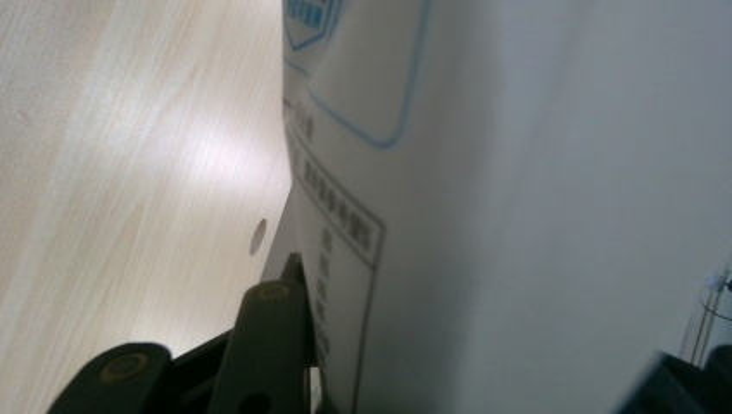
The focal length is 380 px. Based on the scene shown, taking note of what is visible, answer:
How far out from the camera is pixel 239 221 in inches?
14.86

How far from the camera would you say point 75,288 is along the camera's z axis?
0.576 feet

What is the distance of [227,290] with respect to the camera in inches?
16.03

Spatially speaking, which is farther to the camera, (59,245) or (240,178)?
(240,178)

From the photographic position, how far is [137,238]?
0.213m

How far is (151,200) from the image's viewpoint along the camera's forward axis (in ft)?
0.708

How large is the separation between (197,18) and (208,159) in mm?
97

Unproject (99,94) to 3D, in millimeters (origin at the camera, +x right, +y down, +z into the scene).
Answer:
(-111, -47, 155)

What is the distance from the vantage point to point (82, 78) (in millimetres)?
145

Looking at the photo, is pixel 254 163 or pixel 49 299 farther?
pixel 254 163

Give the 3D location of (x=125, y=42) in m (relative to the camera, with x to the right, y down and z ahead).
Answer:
(-0.104, -0.071, 0.161)

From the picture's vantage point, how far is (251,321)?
69 millimetres

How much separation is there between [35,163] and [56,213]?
0.025 metres

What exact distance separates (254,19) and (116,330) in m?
0.230

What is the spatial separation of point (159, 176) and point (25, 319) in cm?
9.2

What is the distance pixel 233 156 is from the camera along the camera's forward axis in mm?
316

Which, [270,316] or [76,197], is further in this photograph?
[76,197]
